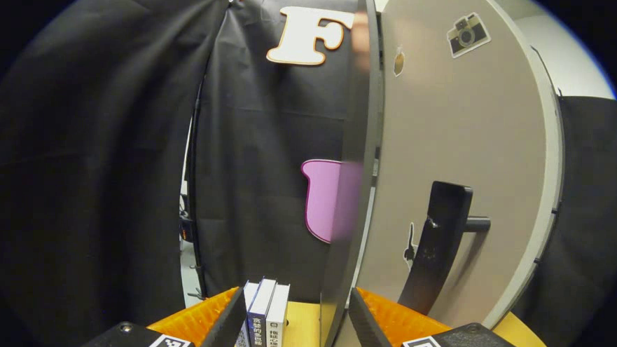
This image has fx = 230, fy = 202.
- Distance between the spot at pixel (133,181) and the spot at pixel (218,36) please
Report lengths in cm.
- approximately 58.1 centimeters
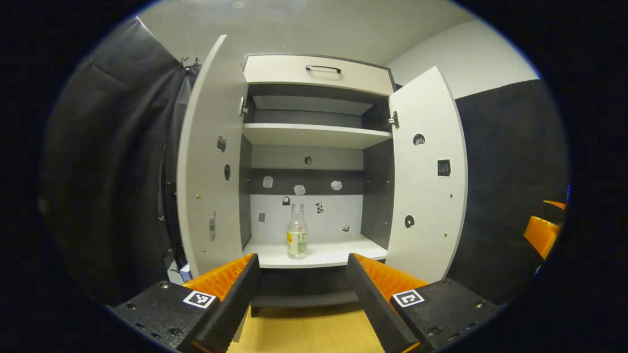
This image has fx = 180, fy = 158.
- Distance between the spot at pixel (216,125) and the spot at pixel (406,269) please
Report lengths in cm.
- approximately 58.3 centimeters
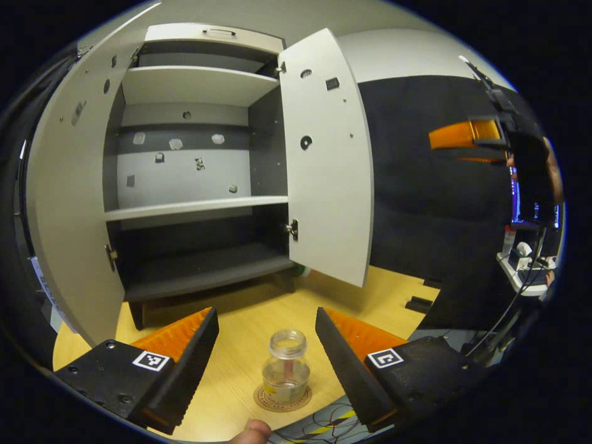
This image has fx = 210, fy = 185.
- Distance between the spot at pixel (406,165) and the spot at pixel (363,179) please
Report lengths in cm.
- approximately 111.8 centimeters
